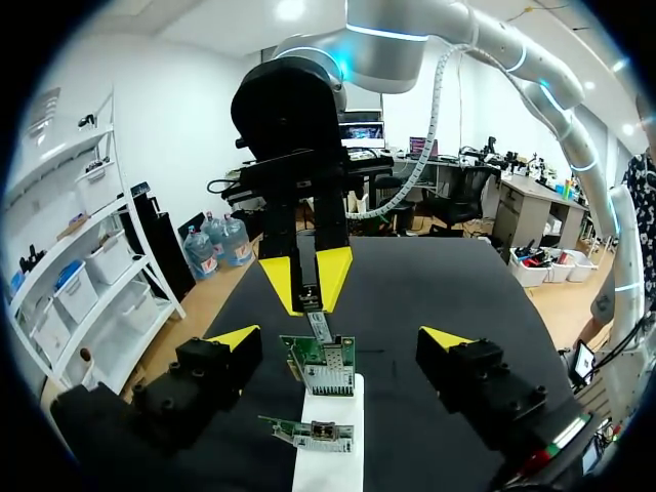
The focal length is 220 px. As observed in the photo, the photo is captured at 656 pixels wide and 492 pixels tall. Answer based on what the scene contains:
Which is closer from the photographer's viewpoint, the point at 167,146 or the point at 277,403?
the point at 277,403

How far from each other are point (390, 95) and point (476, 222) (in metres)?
1.977

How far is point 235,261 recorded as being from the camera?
1.866 m

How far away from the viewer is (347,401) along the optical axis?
0.238 m

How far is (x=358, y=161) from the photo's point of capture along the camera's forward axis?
0.152 m

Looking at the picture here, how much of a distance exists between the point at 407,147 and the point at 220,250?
2511 millimetres

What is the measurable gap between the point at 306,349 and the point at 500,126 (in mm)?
3341

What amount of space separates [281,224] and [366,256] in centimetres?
41.3

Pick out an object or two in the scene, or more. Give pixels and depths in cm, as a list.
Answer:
- module (315, 322): 14.3 cm

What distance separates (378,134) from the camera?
7.620ft

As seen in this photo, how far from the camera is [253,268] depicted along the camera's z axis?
1.719 ft

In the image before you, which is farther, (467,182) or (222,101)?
(222,101)

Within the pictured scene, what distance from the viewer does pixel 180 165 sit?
1657 mm

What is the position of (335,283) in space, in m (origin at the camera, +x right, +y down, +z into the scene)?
(-0.001, 0.019, 0.122)

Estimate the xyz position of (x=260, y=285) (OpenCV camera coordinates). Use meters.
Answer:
(-0.176, 0.079, 0.466)

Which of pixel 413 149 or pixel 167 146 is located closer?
pixel 167 146

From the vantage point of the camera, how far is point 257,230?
241.1 cm

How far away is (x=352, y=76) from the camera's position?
20.0cm
